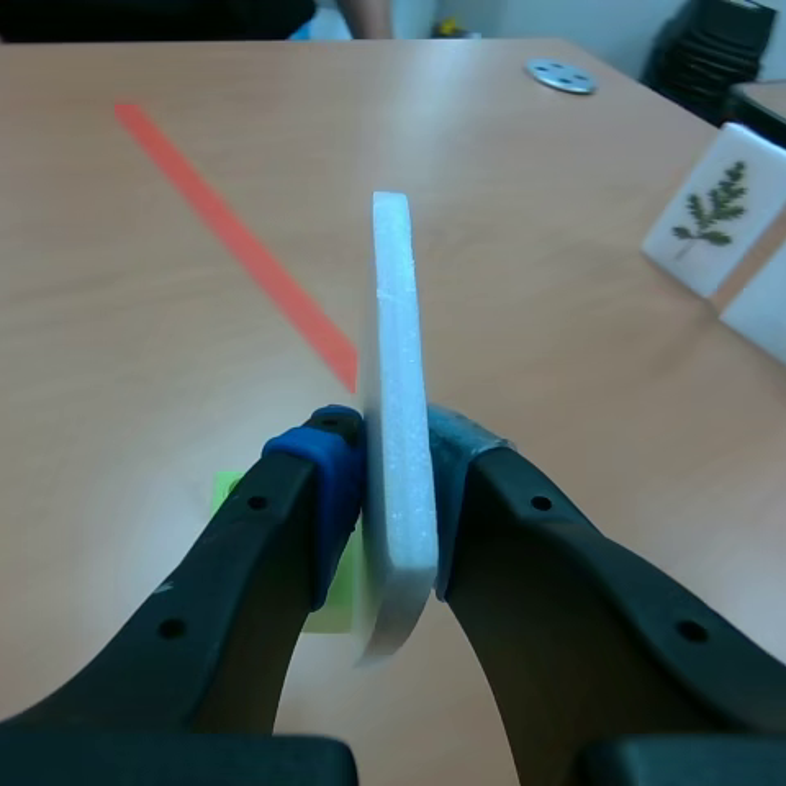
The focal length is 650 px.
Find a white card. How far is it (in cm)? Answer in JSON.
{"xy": [744, 179], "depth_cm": 37.9}
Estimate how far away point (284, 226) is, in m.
0.35
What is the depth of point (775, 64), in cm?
191.7
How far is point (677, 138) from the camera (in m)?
0.59
